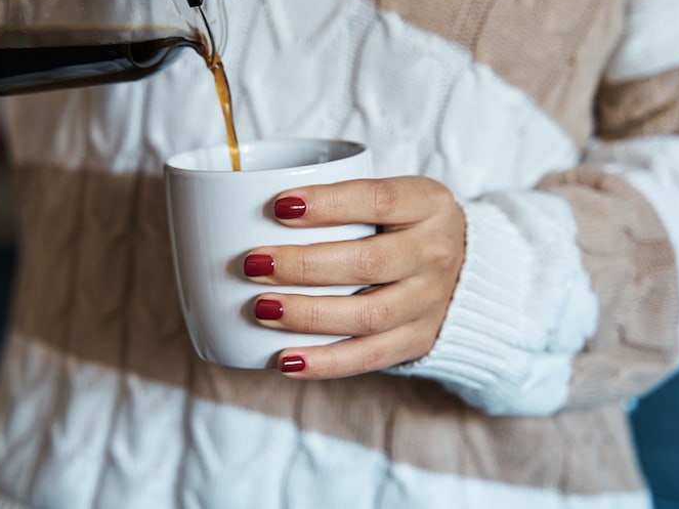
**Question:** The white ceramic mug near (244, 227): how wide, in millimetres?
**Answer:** 87

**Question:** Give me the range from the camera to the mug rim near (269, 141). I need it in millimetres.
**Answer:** 646

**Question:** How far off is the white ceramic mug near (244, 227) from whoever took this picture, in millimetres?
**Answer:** 572

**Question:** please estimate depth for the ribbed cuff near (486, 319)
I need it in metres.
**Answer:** 0.640

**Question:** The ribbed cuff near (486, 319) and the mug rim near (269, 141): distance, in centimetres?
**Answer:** 12.9

